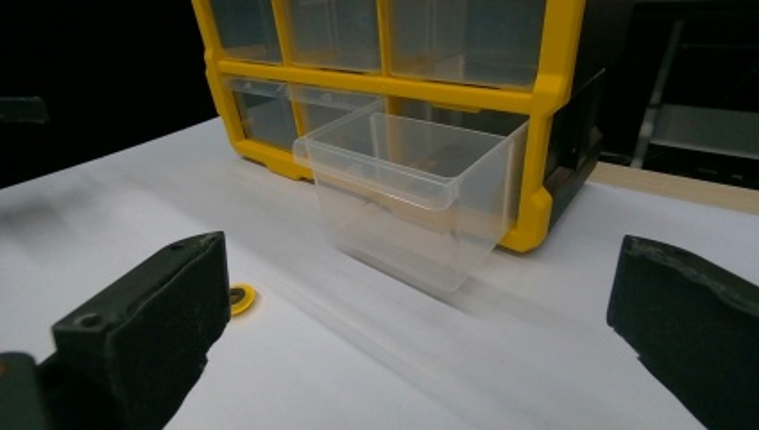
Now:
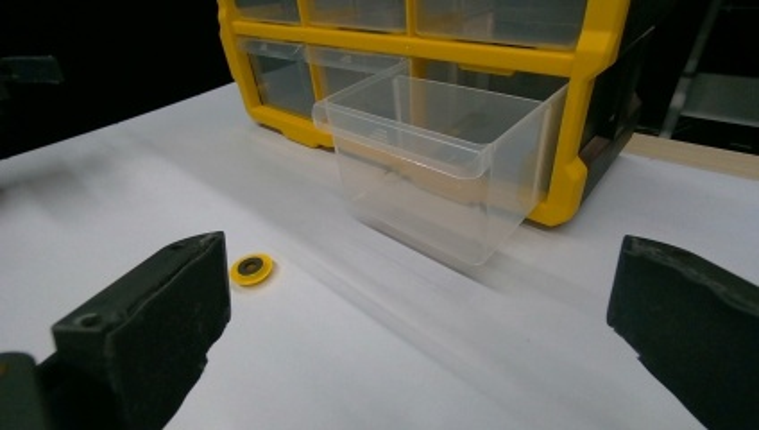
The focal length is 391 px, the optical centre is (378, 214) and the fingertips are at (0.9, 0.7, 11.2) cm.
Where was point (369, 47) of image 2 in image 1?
[347, 86]
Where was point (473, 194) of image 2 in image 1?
[446, 223]
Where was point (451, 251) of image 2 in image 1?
[427, 278]
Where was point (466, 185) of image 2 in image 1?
[440, 214]
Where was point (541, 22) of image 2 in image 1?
[504, 64]
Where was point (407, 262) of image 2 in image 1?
[385, 289]
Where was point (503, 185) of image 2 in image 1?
[476, 214]
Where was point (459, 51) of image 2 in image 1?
[429, 90]
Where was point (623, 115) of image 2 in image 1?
[585, 147]
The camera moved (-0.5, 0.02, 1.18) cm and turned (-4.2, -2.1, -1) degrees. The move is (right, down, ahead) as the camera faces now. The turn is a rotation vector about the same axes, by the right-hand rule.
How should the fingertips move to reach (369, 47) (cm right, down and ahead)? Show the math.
Same point in image 1: (347, 86)
Lens distortion: small
With the camera's turn undone = (347, 86) rotated by (4.2, 2.1, 1) degrees = (363, 53)
Shift in x = 363 - 369 = -6 px, too small to triangulate
Estimated depth ≈ 30.7 cm
Right of the camera = (x - centre x) × depth / focal length = (369 - 378) × 30.7 / 391 = -0.7 cm
Down from the camera = (y - centre y) × depth / focal length = (47 - 214) × 30.7 / 391 = -13.1 cm
From the fingertips = (right, down, depth) - fingertips = (-0.7, -13.1, 30.7) - (0.9, 0.7, 11.2) = (-1.6, -13.8, 19.5) cm
Between the fingers? no
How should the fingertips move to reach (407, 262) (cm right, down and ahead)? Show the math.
Same point in image 1: (385, 289)
Lens distortion: small
With the camera's turn undone = (385, 289) rotated by (4.2, 2.1, 1) degrees = (398, 260)
Shift in x = 398 - 407 = -9 px, too small to triangulate
Estimated depth ≈ 26.6 cm
Right of the camera = (x - centre x) × depth / focal length = (407 - 378) × 26.6 / 391 = 2.0 cm
Down from the camera = (y - centre y) × depth / focal length = (262 - 214) × 26.6 / 391 = 3.3 cm
From the fingertips = (right, down, depth) - fingertips = (2.0, 3.3, 26.6) - (0.9, 0.7, 11.2) = (1.1, 2.6, 15.4) cm
Between the fingers? no
